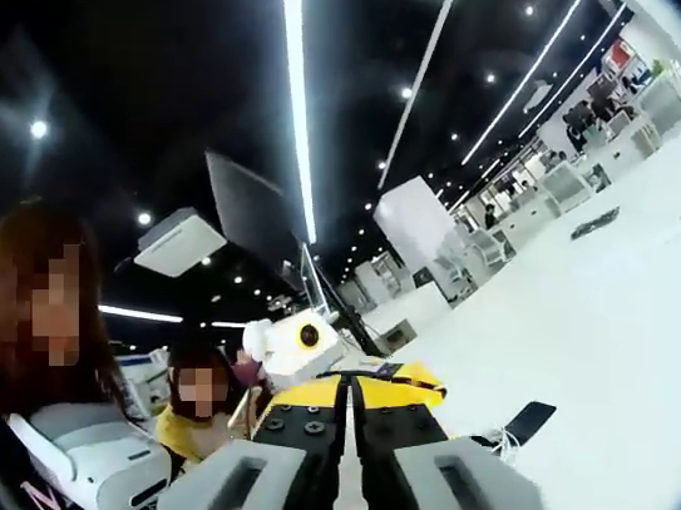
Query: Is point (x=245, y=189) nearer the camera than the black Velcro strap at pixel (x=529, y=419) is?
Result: No.
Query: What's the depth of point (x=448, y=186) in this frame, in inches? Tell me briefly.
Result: Point (x=448, y=186) is at a depth of 195.3 inches.
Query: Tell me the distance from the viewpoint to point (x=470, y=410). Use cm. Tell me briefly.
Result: The camera sees point (x=470, y=410) at a depth of 22.5 centimeters.
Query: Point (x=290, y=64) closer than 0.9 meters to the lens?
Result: No.
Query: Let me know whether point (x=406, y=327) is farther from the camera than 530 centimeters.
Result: No.
